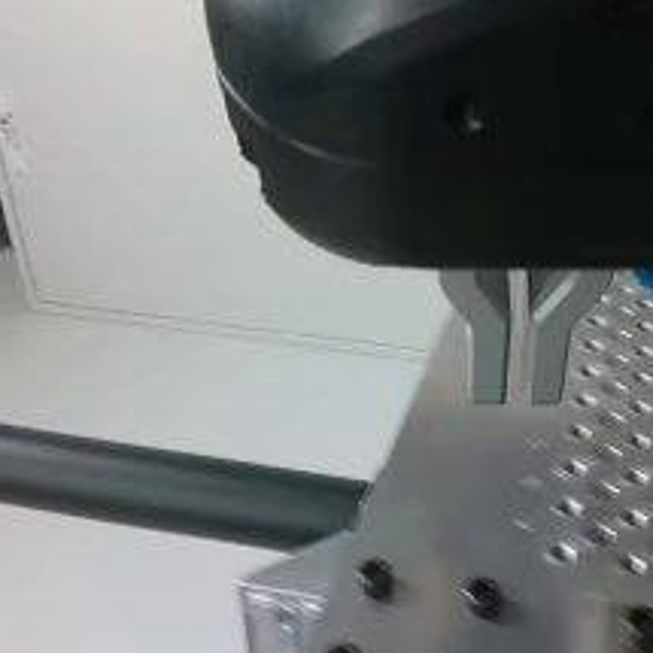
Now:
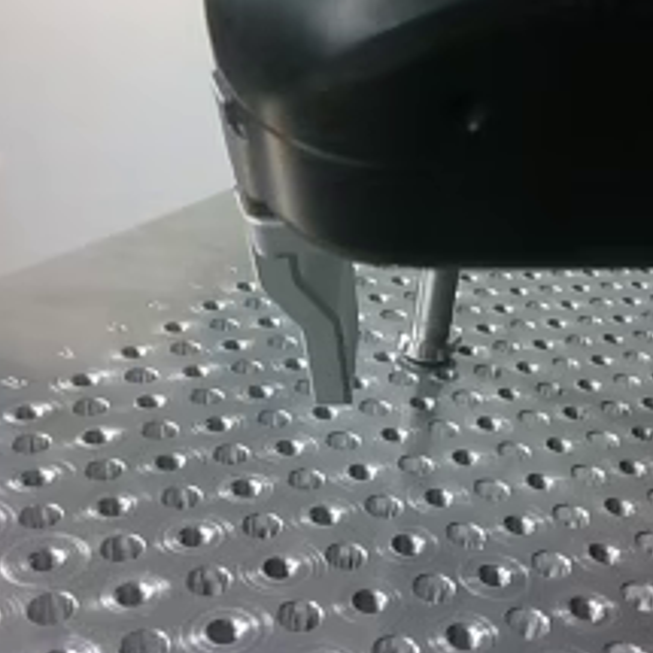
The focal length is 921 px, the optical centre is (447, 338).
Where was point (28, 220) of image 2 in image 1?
[63, 211]
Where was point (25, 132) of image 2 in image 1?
[47, 126]
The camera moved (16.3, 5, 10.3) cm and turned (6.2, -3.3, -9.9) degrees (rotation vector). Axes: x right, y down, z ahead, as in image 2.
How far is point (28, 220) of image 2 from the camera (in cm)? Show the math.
Match in image 1: (63, 211)
Lens distortion: small
Without the rotation = (63, 211) rotated by (-6.2, 3.3, 9.9) degrees = (146, 255)
Parallax in x = 146 - 28 = 118 px
Pixels from centre = 146 - 447 = -301 px
Depth = (focal length * move right - pixels from centre * move ahead) / parallax = (921 * 16.3 - (-301) * 10.3) / 118 = (15012.3 - (-3100.3)) / 118 = 18112.6 / 118 = 153.5 cm
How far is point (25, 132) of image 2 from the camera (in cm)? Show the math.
Match in image 1: (47, 126)
Lens distortion: small
Without the rotation = (47, 126) rotated by (-6.2, 3.3, 9.9) degrees = (148, 174)
Parallax in x = 148 - 25 = 123 px
Pixels from centre = 148 - 447 = -299 px
Depth = (focal length * move right - pixels from centre * move ahead) / parallax = (921 * 16.3 - (-299) * 10.3) / 123 = (15012.3 - (-3079.7)) / 123 = 18092 / 123 = 147.1 cm
